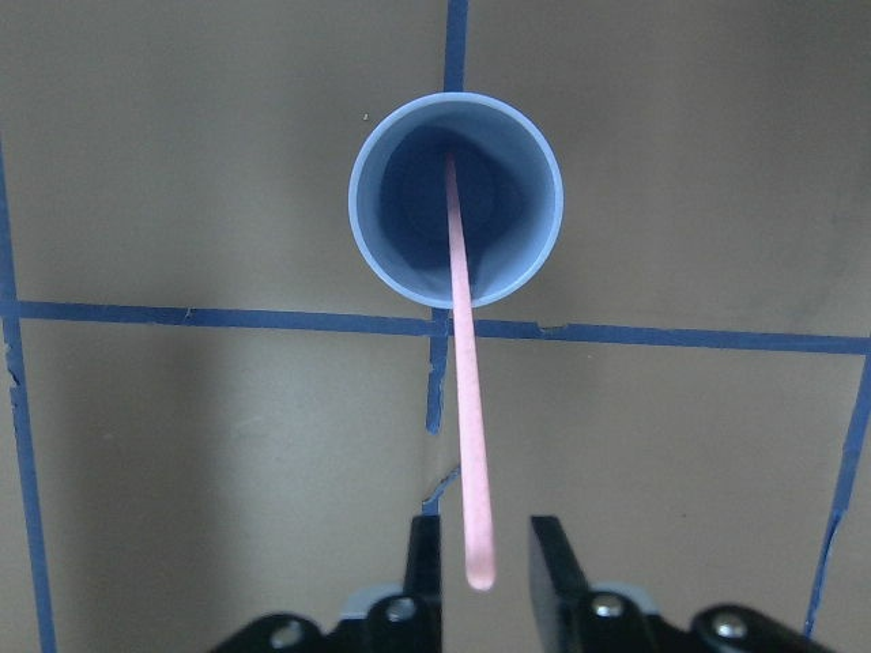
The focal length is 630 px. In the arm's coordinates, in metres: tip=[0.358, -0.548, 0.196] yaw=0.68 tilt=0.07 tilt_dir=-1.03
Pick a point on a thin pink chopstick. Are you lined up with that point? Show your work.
Thin pink chopstick: at (472, 449)
Going straight down, the gripper lands at: (463, 366)
Offset right in the picture: about -0.003 m
Offset up in the picture: about 0.027 m (measured parallel to the ground, though from here the point appears below the landing spot)
Picture right, in the arm's axes = (cos(yaw), sin(yaw)) = (cos(0.68), sin(0.68)) = (0.778, 0.629)
Picture up, in the arm's axes = (-sin(yaw), cos(yaw)) = (-0.629, 0.778)
Move = offset right * picture right + offset up * picture up = -0.003 * (0.778, 0.629) + 0.027 * (-0.629, 0.778) = (-0.019, 0.019) m
Goal = tip + move = (0.358, -0.548) + (-0.019, 0.019) = (0.339, -0.529) m
Length of the move = sqrt((-0.019)^2 + 0.019^2) = 0.027 m
Lined up (within 0.02 m)? 0.027 >= 0.02, so no
